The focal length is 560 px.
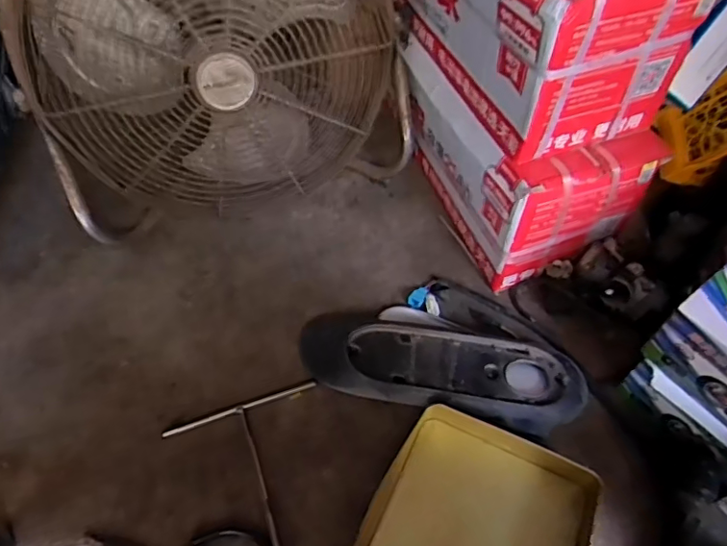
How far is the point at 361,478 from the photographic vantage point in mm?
667

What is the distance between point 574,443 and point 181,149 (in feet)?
2.028

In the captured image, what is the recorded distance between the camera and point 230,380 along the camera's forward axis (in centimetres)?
74.6

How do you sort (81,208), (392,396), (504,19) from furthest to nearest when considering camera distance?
(81,208) > (392,396) > (504,19)

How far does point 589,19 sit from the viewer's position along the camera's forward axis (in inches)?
21.33

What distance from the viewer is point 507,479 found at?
67.1 centimetres

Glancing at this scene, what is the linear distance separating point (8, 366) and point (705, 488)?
0.896m

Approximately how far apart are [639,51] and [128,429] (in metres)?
0.756

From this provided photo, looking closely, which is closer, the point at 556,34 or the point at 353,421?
the point at 556,34

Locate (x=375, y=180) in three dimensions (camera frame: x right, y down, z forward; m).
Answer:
(0.021, -0.159, 0.955)

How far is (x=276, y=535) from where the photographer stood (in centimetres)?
63.2

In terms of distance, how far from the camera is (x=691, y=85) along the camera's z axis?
70.9 centimetres

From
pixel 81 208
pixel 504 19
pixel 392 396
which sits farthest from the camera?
pixel 81 208

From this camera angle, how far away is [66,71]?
0.631m

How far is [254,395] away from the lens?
735 millimetres

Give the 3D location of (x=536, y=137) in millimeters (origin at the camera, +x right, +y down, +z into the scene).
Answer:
(204, -160, 658)

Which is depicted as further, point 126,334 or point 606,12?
point 126,334

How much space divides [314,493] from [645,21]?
627 mm

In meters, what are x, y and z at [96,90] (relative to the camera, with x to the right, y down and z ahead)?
(-0.311, -0.213, 0.649)

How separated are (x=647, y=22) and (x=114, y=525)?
0.799 metres

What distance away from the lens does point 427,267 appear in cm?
88.8

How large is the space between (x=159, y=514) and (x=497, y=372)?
0.452m
